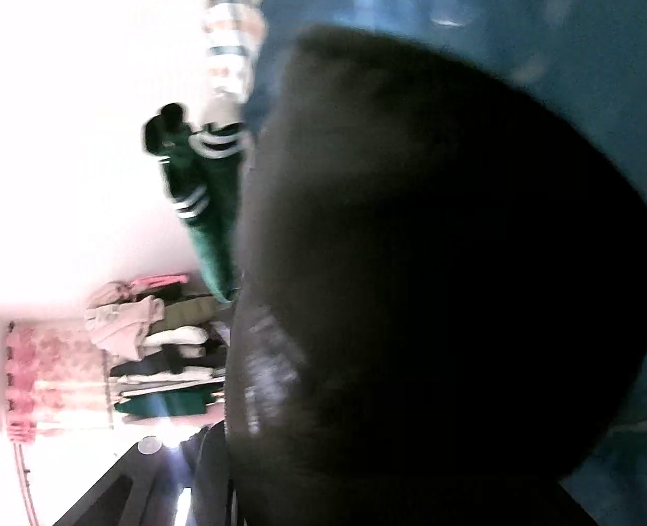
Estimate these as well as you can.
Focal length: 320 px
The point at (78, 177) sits 928 mm from the camera.
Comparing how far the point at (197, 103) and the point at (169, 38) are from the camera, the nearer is the point at (169, 38).
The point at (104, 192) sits 1049 mm from the camera.
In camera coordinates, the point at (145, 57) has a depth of 685 mm.
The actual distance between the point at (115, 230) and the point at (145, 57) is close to 853 mm.
